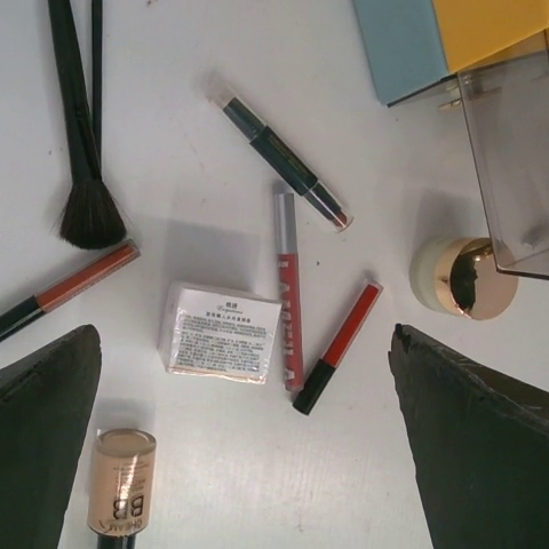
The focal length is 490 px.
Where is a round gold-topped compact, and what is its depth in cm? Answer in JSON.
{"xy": [463, 278], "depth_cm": 32.2}
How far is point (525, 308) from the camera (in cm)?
39.0
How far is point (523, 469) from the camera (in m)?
0.077
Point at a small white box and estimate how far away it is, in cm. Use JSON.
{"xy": [220, 332], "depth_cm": 26.9}
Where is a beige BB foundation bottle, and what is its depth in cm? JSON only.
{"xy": [119, 474], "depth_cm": 28.2}
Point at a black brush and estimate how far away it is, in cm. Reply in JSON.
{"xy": [87, 206], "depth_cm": 28.4}
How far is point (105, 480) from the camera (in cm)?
28.3
